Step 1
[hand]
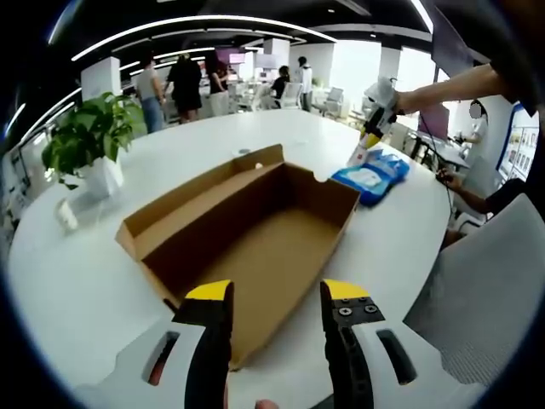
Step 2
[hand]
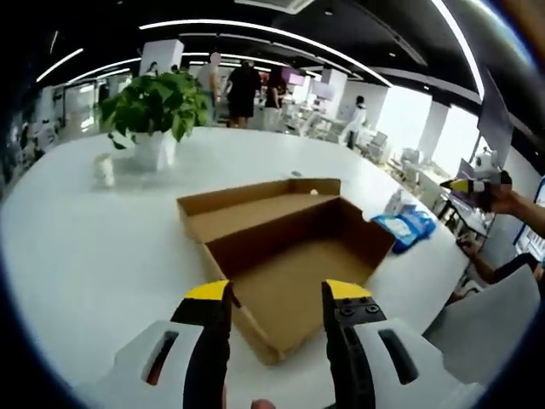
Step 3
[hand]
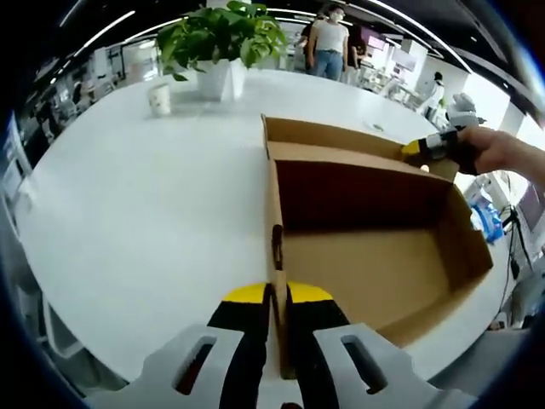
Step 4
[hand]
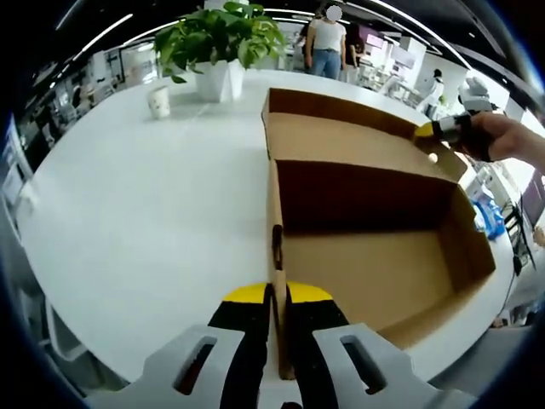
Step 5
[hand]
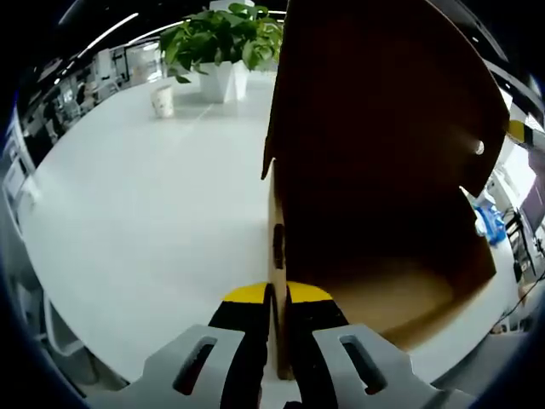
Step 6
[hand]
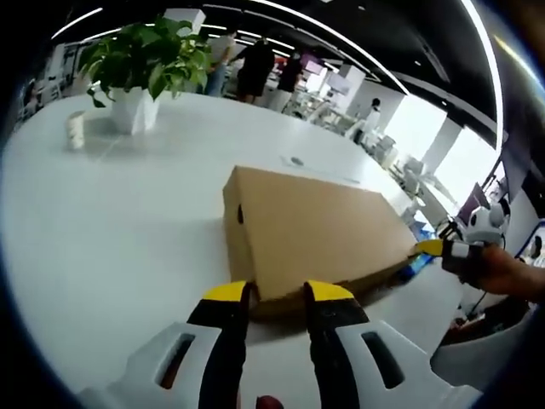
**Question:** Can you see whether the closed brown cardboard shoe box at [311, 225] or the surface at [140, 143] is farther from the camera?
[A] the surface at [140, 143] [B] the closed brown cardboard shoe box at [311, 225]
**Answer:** A

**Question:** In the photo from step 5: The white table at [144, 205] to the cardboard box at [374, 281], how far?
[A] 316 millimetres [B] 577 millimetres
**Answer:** A

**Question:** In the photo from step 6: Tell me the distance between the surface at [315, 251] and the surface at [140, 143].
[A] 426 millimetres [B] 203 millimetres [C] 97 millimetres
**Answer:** A

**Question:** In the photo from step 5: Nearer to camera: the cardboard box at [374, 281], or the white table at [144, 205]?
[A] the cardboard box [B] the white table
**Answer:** A

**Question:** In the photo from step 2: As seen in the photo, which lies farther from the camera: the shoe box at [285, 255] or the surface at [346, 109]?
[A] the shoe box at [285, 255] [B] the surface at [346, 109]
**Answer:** B

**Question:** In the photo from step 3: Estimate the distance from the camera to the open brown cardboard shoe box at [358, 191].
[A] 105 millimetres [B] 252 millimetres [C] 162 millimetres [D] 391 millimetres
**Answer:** C

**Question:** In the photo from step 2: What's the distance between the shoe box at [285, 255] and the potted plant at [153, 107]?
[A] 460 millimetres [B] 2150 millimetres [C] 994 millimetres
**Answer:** A

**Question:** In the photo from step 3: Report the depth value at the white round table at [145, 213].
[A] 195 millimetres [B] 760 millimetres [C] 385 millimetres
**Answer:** A

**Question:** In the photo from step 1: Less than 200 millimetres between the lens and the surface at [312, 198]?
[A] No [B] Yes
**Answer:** A

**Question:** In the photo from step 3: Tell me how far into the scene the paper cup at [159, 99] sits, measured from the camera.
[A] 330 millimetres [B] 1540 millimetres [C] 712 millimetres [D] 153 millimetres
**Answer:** A

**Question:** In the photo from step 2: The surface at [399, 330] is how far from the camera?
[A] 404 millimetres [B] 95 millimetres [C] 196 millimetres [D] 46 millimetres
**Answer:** D

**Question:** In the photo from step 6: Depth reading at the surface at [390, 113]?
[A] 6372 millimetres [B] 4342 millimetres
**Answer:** B

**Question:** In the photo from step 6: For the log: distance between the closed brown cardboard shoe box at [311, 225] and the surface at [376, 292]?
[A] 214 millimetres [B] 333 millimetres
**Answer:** A

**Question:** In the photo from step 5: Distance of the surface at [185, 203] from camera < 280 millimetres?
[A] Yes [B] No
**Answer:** A

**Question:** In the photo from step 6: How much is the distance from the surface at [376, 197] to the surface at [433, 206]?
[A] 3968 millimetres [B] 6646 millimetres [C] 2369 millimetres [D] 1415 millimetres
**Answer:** C

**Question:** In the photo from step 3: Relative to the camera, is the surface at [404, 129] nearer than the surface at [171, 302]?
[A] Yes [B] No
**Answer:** B

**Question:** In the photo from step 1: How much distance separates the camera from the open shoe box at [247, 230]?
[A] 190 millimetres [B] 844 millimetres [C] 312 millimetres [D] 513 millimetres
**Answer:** C

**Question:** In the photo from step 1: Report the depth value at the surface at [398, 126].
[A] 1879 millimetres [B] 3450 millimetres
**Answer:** A

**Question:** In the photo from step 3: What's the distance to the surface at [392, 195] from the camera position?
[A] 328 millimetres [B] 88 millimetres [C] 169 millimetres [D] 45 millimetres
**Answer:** C

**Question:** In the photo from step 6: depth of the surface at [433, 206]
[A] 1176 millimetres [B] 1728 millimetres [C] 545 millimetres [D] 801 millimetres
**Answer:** B

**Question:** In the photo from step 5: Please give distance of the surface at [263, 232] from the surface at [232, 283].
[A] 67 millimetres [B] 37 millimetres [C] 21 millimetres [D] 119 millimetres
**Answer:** A

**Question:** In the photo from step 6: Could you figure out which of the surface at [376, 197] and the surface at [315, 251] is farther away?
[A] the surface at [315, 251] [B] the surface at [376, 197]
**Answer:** B

